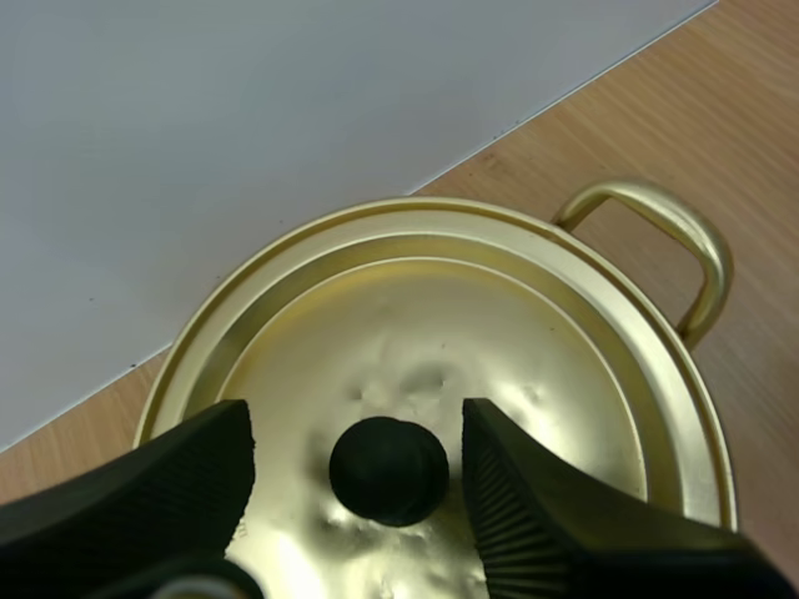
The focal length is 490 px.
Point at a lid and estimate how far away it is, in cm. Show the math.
Location: (395, 308)
Edges: (142, 421), (700, 378)
Size in pixels = sqrt((700 - 142)**2 + (421 - 378)**2) = 560 px
Real size ~ 17.2 cm
Distance from the camera = focal length * real size / size in pixels = 490 * 17.2 / 560 = 15.1 cm
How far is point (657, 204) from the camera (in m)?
0.132
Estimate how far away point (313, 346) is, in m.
0.161
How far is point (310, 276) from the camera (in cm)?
16.7
